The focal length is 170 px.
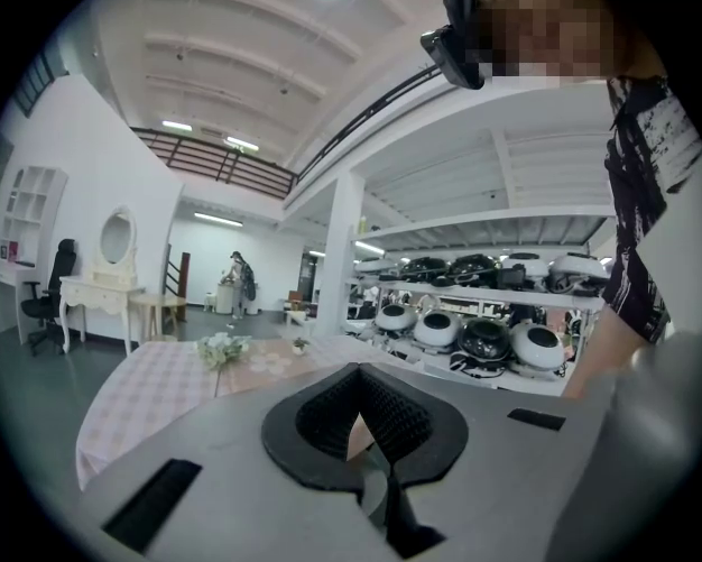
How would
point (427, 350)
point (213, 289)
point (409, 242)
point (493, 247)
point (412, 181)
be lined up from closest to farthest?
point (427, 350) → point (493, 247) → point (409, 242) → point (412, 181) → point (213, 289)

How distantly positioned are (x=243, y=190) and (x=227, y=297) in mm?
2567

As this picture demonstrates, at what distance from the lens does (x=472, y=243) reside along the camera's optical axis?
1.253 m

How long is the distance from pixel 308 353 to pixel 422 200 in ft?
8.976

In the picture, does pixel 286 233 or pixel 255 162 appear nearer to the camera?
pixel 255 162

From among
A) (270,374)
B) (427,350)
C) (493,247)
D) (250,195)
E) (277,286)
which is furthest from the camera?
(277,286)

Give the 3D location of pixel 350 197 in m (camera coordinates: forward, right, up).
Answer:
(1.754, -0.009, 0.910)

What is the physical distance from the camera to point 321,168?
2.104 m

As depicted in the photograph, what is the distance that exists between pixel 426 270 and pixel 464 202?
2.018m

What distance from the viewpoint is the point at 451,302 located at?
5.516m

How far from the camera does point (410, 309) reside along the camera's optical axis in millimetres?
1377

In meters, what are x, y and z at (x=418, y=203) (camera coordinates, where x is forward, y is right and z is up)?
(2.604, 1.138, 1.308)

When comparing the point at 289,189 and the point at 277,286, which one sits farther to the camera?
the point at 277,286

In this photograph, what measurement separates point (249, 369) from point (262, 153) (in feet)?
24.722

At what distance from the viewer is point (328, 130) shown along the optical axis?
141.62 inches

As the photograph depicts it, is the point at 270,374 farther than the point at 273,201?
No

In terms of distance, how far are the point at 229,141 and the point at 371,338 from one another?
746.4cm

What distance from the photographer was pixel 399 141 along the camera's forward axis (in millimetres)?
1202

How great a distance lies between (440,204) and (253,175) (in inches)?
152.71

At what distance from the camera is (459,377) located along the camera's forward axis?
0.723 meters

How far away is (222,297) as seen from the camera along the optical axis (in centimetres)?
362.6

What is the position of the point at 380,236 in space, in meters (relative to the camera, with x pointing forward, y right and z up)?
(1.419, 0.254, 0.386)

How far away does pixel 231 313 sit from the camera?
12.393 feet
